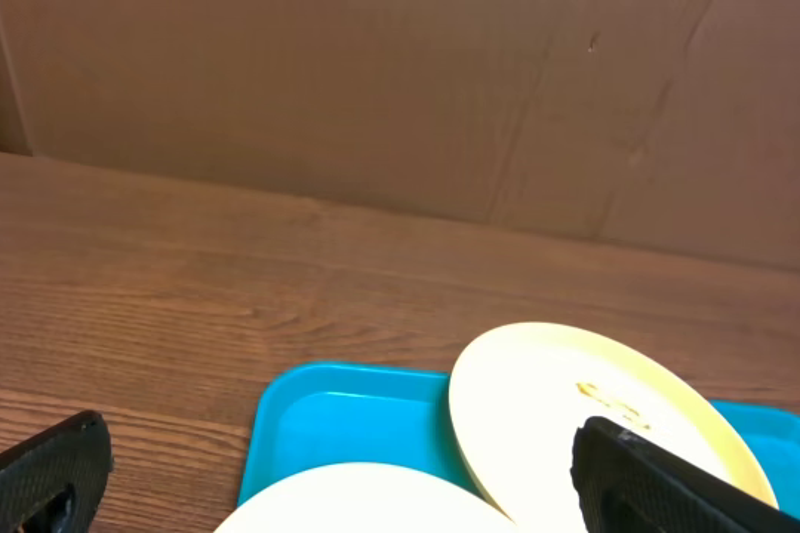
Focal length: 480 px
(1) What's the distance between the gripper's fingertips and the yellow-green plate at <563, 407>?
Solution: 278 millimetres
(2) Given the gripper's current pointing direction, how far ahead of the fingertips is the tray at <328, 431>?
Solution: 154 millimetres
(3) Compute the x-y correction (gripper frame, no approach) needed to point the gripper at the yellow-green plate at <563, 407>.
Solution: right 149 millimetres, then down 154 millimetres
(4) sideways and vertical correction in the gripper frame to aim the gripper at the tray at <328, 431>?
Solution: left 9 millimetres, then down 152 millimetres
